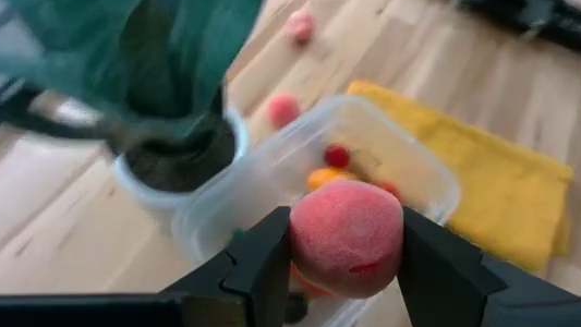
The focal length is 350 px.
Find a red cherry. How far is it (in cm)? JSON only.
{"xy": [338, 156], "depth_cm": 31.5}
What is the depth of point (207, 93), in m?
0.196
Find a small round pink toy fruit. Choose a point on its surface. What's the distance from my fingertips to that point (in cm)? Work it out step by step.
Where the fingertips would meet: pixel (347, 225), depth ~ 11.0 cm
Small round pink toy fruit: pixel (348, 216), depth ~ 9.0 cm
Forward = object depth - fingertip depth = 9.0 - 11.0 = -2.0 cm
Right of the fingertips ~ -0.2 cm
Down from the fingertips ~ -0.6 cm
Straight-line distance = sqrt(forward**2 + right**2 + down**2) = sqrt((-2.0)**2 + (-0.2)**2 + (-0.6)**2) = 2.1 cm
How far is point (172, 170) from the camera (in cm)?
25.0
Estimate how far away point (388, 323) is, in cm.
28.1
